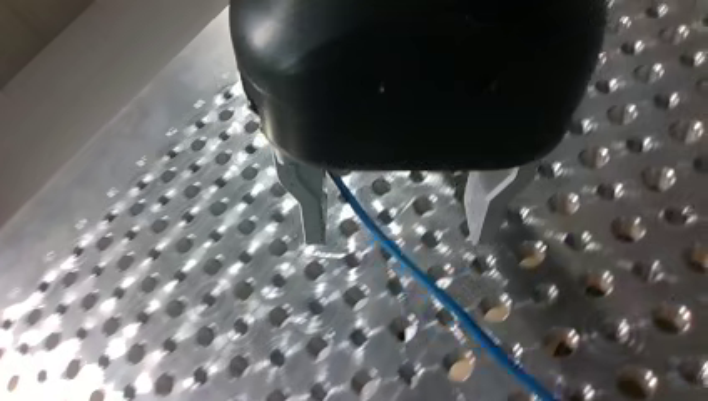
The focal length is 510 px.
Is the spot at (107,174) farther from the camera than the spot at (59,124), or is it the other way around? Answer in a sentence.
Given the spot at (107,174) and the spot at (59,124), the farther one from the lens is the spot at (59,124).
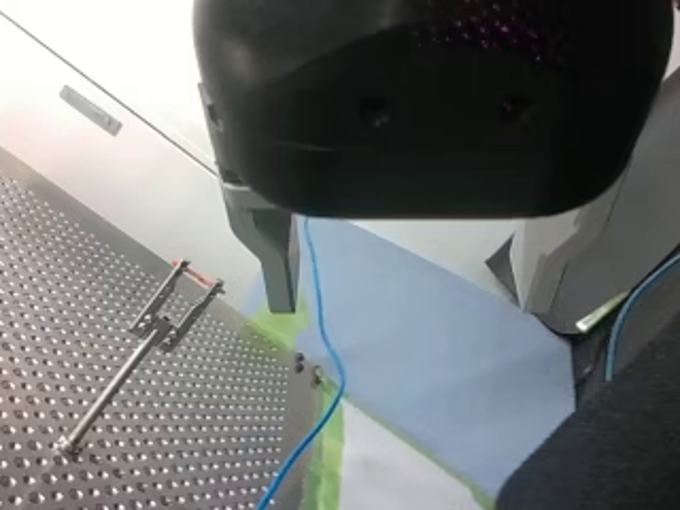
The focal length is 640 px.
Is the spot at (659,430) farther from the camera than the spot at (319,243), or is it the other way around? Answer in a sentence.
Given the spot at (659,430) and the spot at (319,243), the farther one from the lens is the spot at (319,243).
